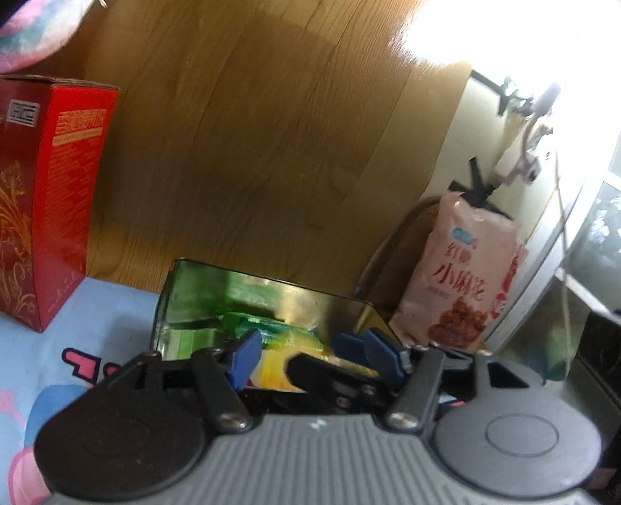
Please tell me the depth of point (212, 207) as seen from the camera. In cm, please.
28.3 cm
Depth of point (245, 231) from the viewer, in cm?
31.1 cm
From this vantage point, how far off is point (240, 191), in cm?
28.2 cm
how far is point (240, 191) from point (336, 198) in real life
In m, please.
0.105 m
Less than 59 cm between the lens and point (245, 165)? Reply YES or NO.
YES
